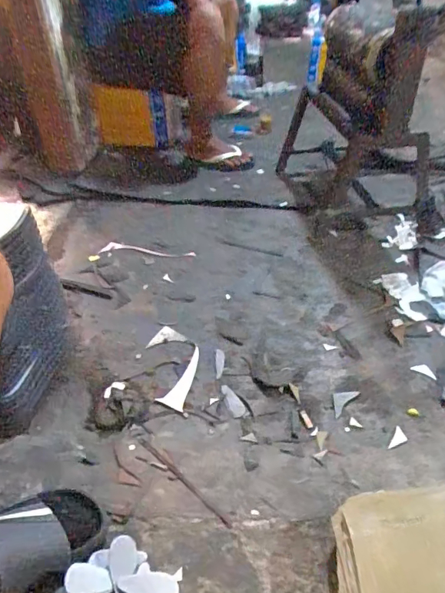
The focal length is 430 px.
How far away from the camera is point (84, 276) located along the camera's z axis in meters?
1.086

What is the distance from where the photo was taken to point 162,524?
1.911 ft

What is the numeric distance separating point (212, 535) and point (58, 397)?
0.398 metres

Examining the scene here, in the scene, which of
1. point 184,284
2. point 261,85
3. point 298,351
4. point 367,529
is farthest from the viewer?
point 261,85

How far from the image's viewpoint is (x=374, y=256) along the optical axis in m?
1.103

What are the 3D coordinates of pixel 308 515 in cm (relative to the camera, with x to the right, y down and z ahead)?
(11.7, 29.7, 59.4)

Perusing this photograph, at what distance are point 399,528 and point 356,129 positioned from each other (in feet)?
3.354

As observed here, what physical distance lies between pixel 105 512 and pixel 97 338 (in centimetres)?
41.2

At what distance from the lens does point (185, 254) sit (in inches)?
45.07

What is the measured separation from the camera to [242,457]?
693 millimetres

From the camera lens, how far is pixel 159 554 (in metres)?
0.553

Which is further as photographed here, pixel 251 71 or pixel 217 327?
pixel 251 71

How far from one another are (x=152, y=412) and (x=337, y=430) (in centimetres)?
32.4

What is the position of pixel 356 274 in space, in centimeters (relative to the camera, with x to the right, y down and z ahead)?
(32.6, -5.3, 104.7)

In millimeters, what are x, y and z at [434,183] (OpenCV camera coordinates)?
(633, -336, 1285)

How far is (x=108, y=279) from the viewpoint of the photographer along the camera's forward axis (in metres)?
1.092

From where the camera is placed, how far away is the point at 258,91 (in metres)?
1.900

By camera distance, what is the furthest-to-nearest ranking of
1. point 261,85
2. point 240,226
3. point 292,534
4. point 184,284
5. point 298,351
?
point 261,85 > point 240,226 > point 184,284 > point 298,351 > point 292,534

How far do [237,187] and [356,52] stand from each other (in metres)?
0.547

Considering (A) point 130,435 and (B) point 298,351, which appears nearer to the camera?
(A) point 130,435

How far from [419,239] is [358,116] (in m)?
0.362

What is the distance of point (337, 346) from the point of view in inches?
34.67
